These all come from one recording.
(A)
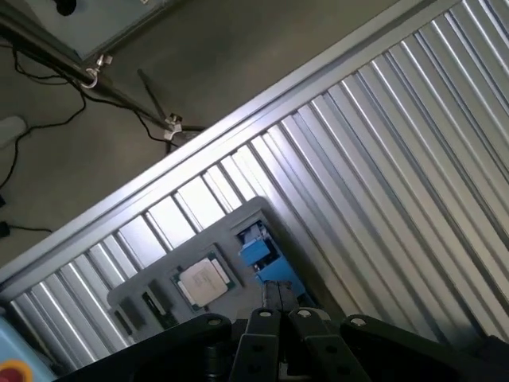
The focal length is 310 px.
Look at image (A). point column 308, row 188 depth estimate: 13.5 inches
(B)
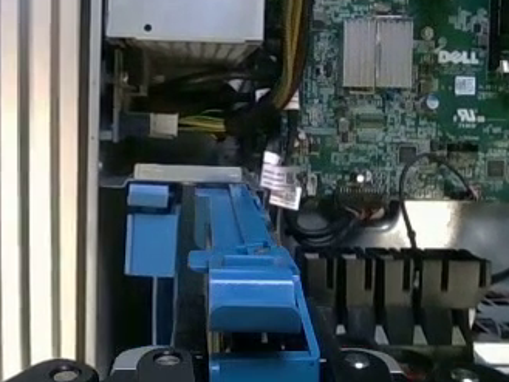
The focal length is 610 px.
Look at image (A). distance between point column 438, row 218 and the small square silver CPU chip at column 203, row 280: 10.4 inches
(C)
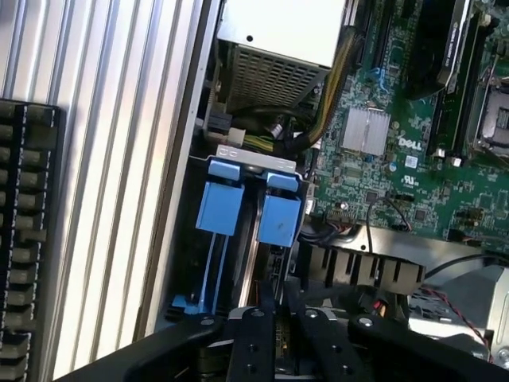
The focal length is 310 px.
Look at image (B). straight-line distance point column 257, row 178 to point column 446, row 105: 5.8 inches
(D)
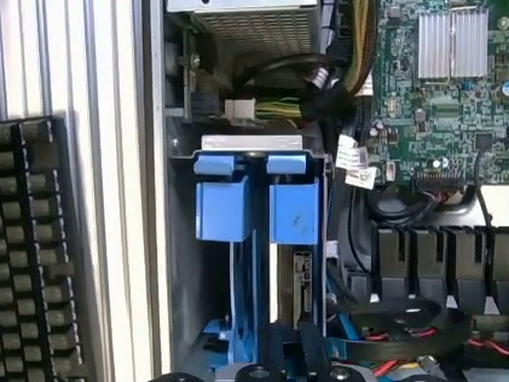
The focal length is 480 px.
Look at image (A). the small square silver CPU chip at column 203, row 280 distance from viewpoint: 12.8 inches
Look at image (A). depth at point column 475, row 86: 13.5 inches
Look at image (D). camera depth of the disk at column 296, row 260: 8.5 inches
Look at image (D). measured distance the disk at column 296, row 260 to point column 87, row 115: 9.8 inches
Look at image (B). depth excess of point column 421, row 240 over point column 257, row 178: 3.5 inches
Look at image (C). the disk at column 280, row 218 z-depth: 6.8 inches
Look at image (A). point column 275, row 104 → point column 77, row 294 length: 12.1 inches
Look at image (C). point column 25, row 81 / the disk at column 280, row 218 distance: 11.7 inches
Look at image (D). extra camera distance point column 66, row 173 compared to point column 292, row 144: 7.0 inches
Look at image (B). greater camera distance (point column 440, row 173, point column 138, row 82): point column 440, row 173
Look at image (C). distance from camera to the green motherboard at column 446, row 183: 13.2 inches
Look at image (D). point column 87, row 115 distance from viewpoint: 15.2 inches
